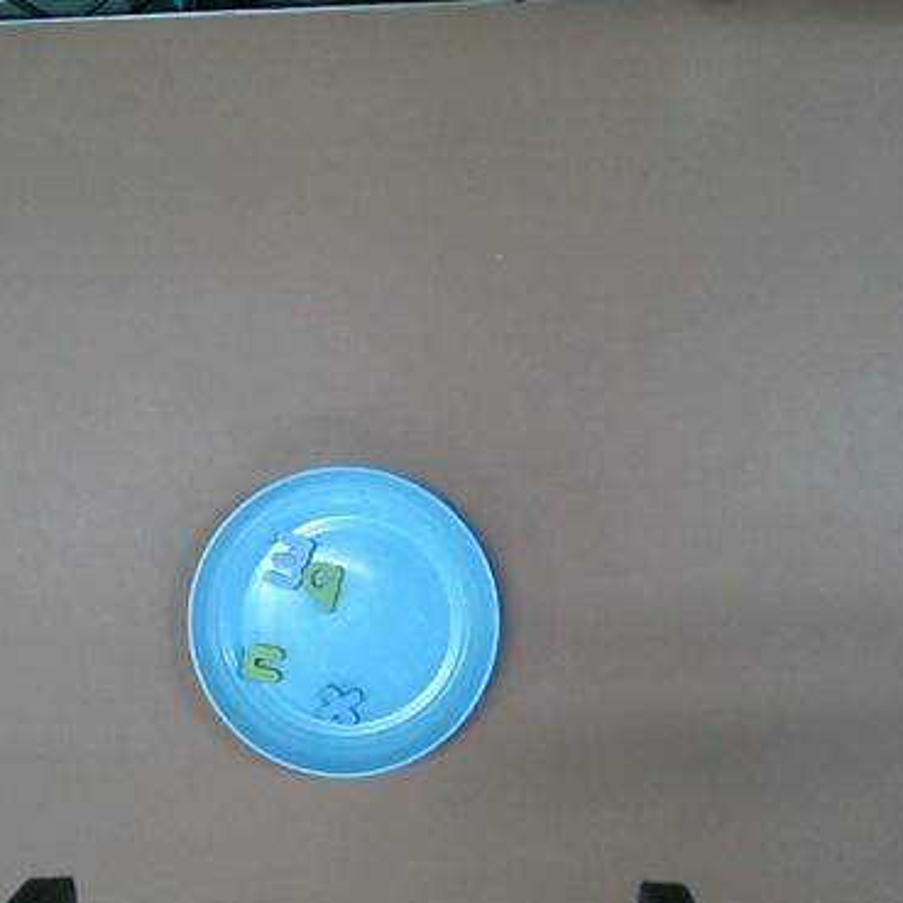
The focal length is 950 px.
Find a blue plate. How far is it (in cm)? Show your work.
Location: (341, 615)
Edge pixels: (189, 621), (497, 621)
Apparent span = 497 - 189 = 308 px
Actual span ≈ 19.8 cm
Distance from the camera = focal length * actual span / apparent span = 950 * 19.8 / 308 = 61.1 cm
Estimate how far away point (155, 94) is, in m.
0.625
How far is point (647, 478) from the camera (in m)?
0.632
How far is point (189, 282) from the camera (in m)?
0.628
